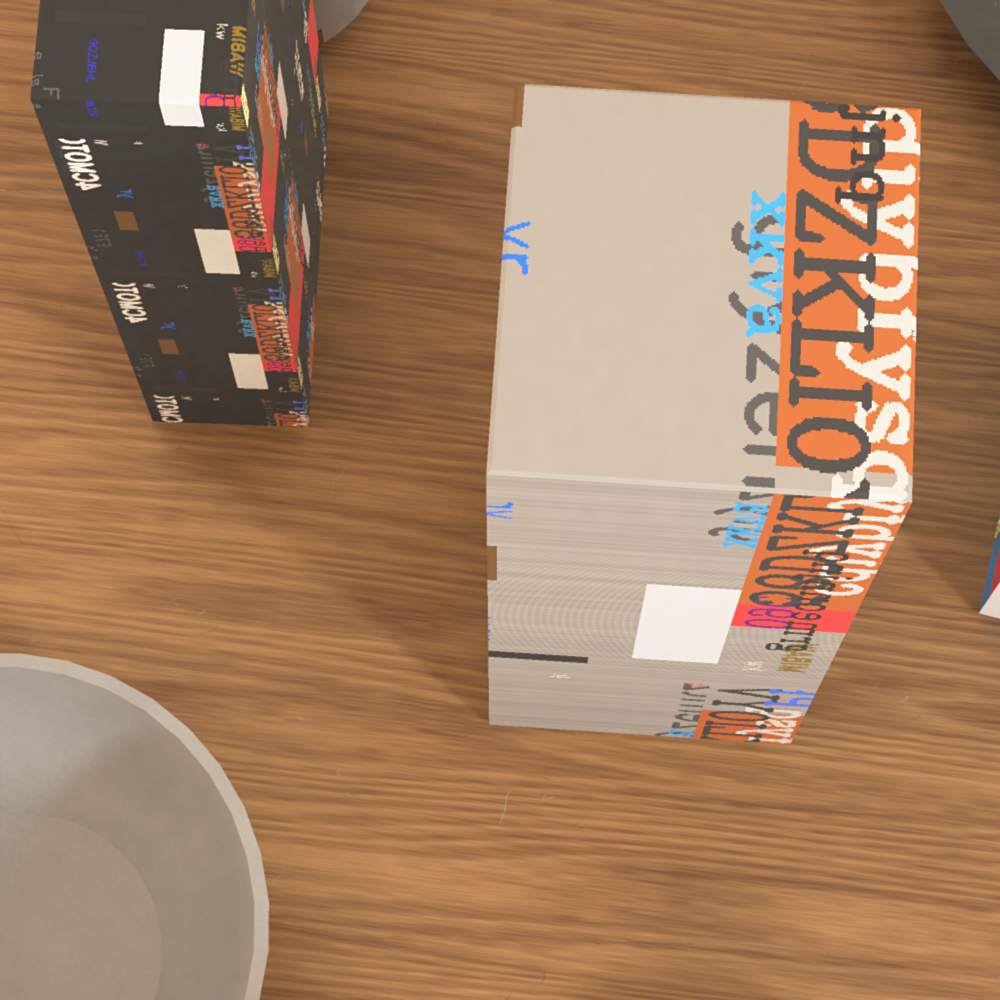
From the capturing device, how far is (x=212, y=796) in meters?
0.579

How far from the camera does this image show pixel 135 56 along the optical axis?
474 millimetres

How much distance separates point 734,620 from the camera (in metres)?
0.515

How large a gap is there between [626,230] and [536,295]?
1.9 cm

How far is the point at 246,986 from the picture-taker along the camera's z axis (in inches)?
22.16

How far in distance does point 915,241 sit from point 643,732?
0.197m

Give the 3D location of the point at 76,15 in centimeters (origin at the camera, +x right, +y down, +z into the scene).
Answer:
(-7.6, -8.7, 47.6)

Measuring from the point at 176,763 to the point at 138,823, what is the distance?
0.99 inches

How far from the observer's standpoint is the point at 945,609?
628 mm

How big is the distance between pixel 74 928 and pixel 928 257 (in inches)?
10.26

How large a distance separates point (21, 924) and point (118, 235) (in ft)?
0.551

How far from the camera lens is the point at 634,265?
0.447 metres

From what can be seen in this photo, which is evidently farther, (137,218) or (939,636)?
(939,636)

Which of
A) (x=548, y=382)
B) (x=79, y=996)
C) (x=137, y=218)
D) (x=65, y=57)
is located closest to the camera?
(x=548, y=382)

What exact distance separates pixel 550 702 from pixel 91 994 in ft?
0.401

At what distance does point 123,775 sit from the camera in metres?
0.599

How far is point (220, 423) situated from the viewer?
640 mm

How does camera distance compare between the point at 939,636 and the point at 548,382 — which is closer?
the point at 548,382

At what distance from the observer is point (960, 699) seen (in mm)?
622

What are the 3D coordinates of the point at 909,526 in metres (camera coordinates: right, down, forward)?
(0.098, 0.006, 0.634)

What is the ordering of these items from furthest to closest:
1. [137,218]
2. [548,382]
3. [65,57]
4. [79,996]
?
1. [79,996]
2. [137,218]
3. [65,57]
4. [548,382]

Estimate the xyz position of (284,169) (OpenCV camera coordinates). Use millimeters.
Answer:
(-45, -69, 557)
